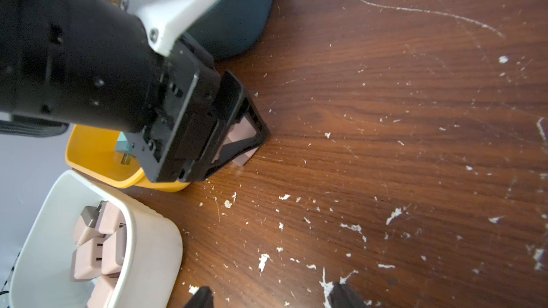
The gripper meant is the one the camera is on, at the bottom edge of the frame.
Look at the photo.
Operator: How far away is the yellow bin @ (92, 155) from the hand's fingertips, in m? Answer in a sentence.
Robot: The distance separating the yellow bin @ (92, 155) from the fingertips is 0.371m.
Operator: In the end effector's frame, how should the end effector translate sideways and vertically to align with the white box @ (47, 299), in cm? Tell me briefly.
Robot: It's 28.5cm left and 15.8cm down in the gripper's frame.
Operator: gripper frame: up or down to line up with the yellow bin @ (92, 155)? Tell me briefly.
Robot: Move down.
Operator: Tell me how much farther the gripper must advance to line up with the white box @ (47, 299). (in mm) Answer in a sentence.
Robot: To be level with the white box @ (47, 299), the gripper must still advance 108mm.
